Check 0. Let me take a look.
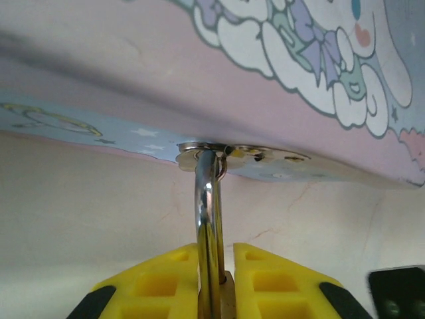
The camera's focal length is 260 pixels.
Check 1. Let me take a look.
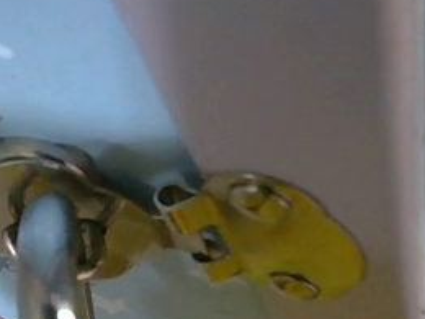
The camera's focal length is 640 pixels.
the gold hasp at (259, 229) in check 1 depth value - 0.07 metres.
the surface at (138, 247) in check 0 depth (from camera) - 0.10 metres.
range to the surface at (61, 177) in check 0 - 0.09 metres.
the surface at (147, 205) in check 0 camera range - 0.11 metres.
